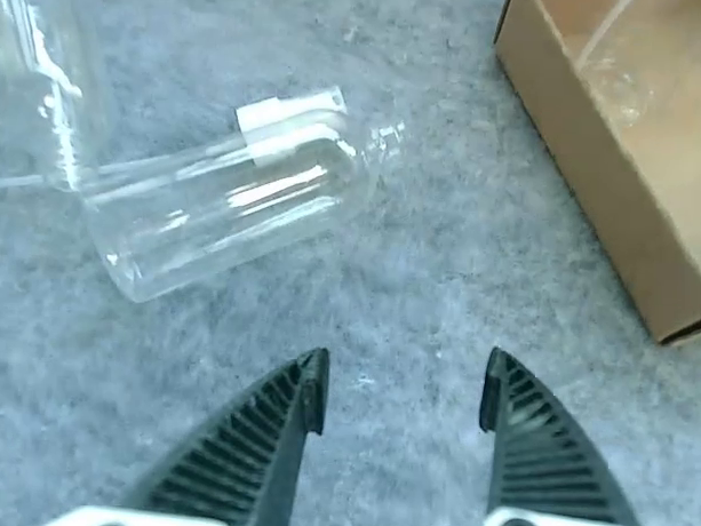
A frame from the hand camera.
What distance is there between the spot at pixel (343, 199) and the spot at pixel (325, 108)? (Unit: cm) The distance separating the spot at pixel (343, 199) and the spot at pixel (325, 108) is roughly 3.8 centimetres.
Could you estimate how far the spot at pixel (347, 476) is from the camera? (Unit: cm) The spot at pixel (347, 476) has a depth from the camera of 16.4 centimetres.
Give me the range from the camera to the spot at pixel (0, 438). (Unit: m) In this image, the depth of the spot at pixel (0, 438) is roughly 0.170 metres.
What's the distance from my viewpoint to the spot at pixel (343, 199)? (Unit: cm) The camera sees the spot at pixel (343, 199) at a depth of 20.7 centimetres.
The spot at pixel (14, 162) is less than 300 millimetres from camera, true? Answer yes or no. Yes
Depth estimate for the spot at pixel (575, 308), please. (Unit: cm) From the lens, the spot at pixel (575, 308) is about 18.7 centimetres away.
